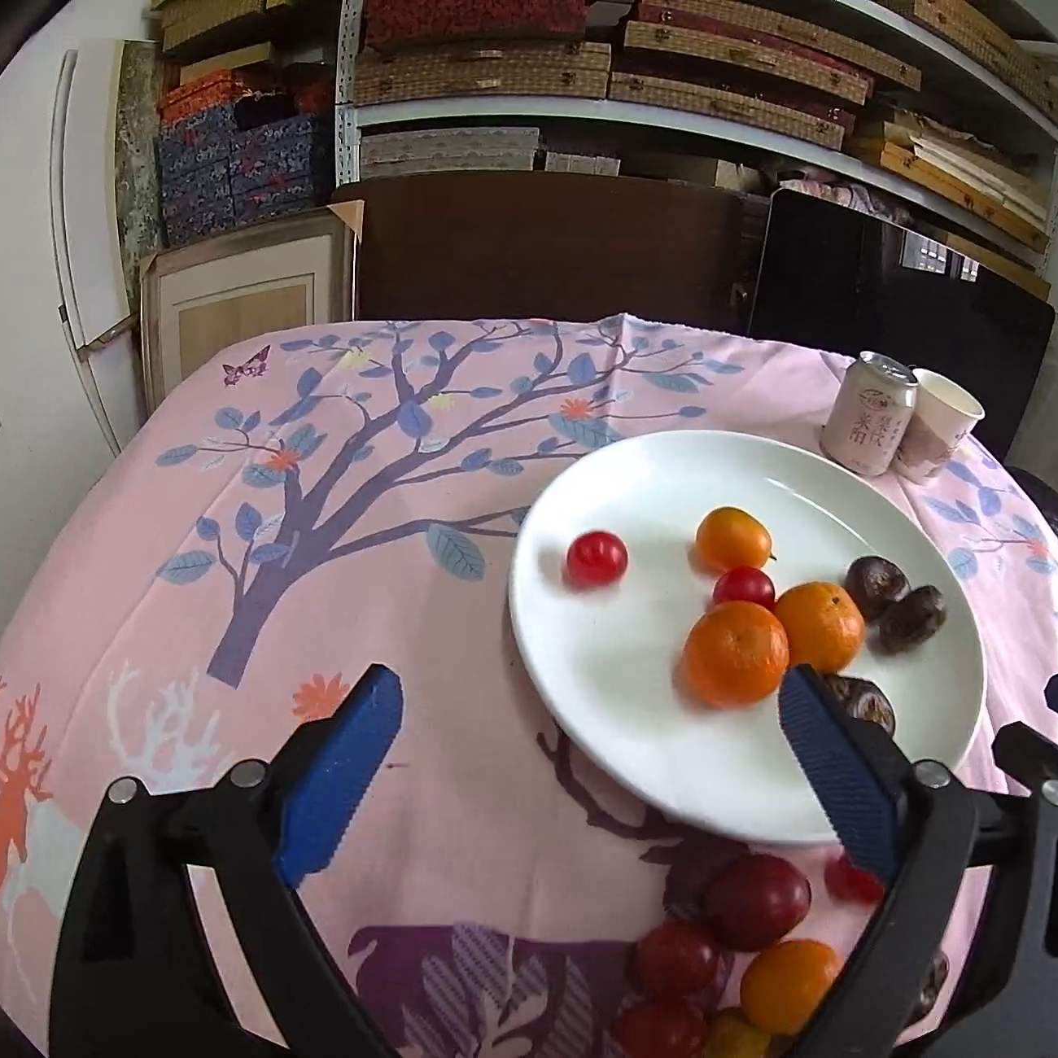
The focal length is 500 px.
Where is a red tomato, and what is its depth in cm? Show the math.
Pixel: (598, 556)
Opposite edges: (565, 562), (627, 554)
Size in the image = √((627 − 565)² + (562 − 554)²) = 63 px
Actual size ≈ 3.0 cm
Distance = focal length × actual size ÷ size in the image = 500 × 3.0 ÷ 63 = 23.8 cm
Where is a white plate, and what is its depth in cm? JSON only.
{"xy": [598, 652], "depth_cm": 22.3}
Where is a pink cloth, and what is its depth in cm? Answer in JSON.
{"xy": [318, 509], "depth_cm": 28.0}
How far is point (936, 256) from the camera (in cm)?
81.1
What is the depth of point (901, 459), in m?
0.370
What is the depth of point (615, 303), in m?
1.010
